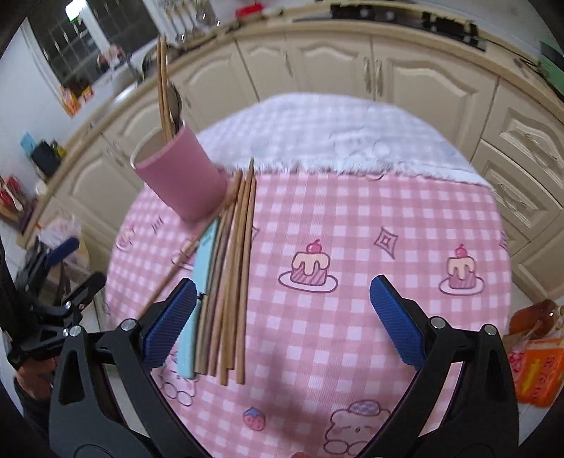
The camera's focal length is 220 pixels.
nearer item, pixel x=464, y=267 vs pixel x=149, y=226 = Pixel x=464, y=267.
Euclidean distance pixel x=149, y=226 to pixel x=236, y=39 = 116.2 cm.
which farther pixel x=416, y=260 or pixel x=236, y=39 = Pixel x=236, y=39.
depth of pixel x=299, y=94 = 37.7 cm.
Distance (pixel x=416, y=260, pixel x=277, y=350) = 15.2 cm.
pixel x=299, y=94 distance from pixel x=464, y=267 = 39.4 cm.
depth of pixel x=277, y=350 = 16.8 cm.
